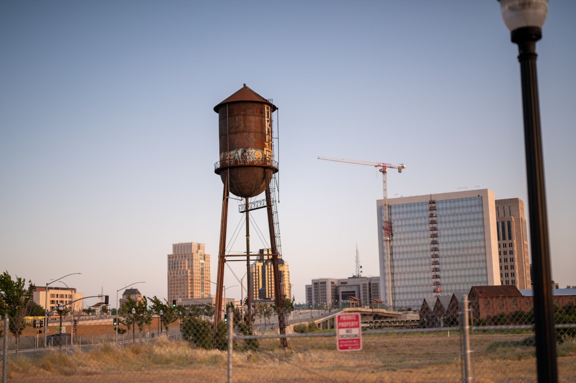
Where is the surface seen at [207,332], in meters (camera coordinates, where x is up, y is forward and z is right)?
(-10.04, 41.56, -5.76)

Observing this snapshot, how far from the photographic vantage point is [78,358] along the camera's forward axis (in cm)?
2583

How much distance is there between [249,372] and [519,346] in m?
17.9

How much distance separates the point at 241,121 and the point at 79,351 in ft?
63.1

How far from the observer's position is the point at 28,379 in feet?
72.3

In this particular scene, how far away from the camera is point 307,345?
5350 cm

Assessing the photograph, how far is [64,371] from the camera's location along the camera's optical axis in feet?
79.7

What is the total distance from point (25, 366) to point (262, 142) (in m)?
21.4

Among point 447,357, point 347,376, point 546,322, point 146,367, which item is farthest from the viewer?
point 447,357

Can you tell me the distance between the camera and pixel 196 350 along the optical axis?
3247cm

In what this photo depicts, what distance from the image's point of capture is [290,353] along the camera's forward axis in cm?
3447

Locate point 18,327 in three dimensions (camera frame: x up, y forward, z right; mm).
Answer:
(-13091, 56000, -25877)

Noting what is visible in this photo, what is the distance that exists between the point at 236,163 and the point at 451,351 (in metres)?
18.8

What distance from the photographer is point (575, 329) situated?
1548 inches

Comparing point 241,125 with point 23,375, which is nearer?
point 23,375

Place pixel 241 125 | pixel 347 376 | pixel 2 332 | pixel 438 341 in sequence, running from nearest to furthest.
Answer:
1. pixel 347 376
2. pixel 241 125
3. pixel 438 341
4. pixel 2 332

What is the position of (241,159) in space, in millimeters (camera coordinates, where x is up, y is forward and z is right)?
(2178, 39438, -3170)

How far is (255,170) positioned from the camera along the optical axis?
39.6 metres

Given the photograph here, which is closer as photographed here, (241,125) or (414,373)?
(414,373)

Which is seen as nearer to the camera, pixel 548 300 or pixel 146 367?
pixel 548 300

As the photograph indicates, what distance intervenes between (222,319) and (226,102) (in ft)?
64.6

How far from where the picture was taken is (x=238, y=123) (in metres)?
40.2

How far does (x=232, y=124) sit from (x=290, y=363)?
18.8m
